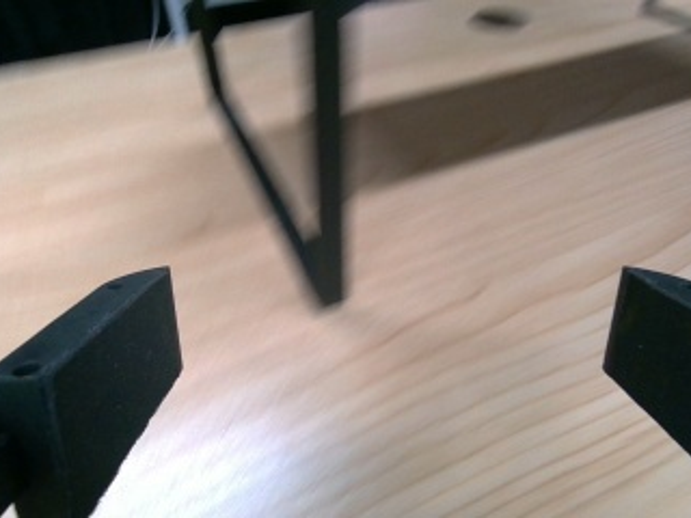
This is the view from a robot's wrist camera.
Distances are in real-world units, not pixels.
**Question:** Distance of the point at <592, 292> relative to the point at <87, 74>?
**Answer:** roughly 44.1 centimetres

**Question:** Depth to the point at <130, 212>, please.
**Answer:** roughly 28.7 centimetres

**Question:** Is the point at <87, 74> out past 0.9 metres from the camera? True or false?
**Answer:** false

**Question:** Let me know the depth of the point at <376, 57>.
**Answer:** roughly 44.3 centimetres

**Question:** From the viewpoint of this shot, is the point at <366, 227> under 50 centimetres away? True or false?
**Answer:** true

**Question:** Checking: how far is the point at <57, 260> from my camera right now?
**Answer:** roughly 25.9 centimetres

